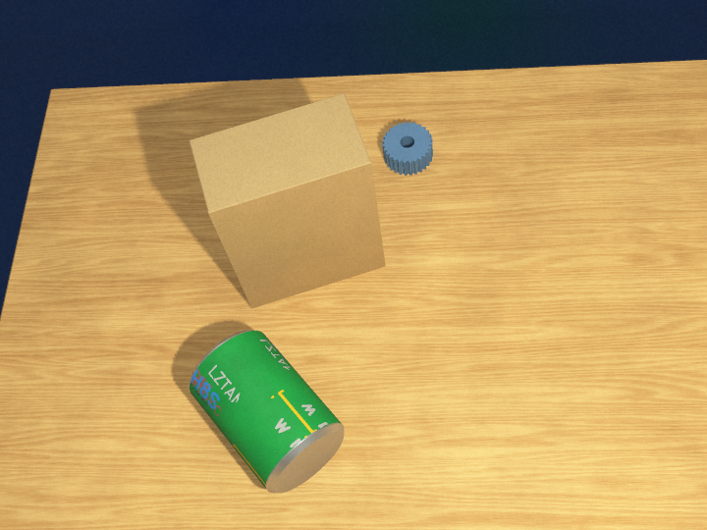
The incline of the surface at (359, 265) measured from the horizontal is 90°.
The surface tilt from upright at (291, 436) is 89°.
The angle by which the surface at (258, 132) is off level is 0°.
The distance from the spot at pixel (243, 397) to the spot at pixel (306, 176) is 17.0 centimetres.
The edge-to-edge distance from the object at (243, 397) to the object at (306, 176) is 4.3 centimetres.
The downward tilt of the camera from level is 62°.
